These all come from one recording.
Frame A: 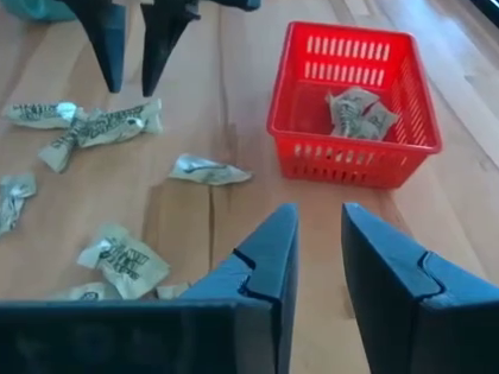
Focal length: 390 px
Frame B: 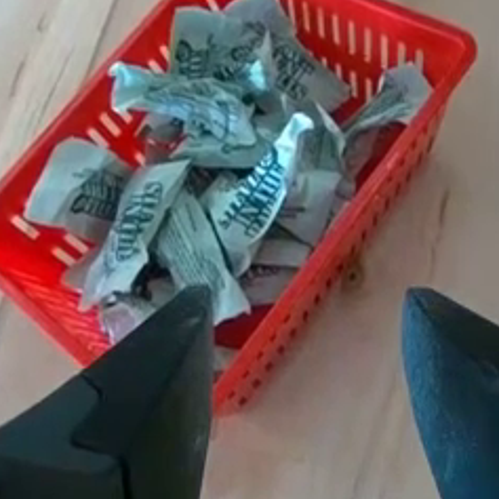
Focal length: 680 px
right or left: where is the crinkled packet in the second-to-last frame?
left
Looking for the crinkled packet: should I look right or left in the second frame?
left
